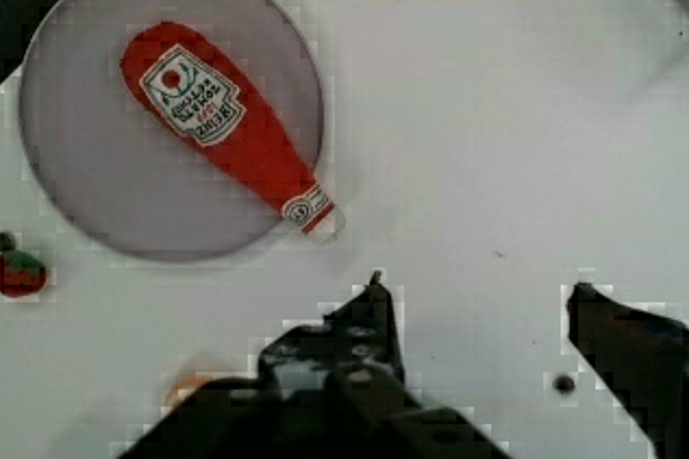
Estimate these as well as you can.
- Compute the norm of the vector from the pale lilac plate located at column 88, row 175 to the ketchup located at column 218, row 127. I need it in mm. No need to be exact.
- 119 millimeters
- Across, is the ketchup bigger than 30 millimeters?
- yes
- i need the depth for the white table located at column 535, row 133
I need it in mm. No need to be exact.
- 544 millimeters
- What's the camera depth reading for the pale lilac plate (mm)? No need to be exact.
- 530 millimeters
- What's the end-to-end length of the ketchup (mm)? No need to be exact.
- 212 millimeters
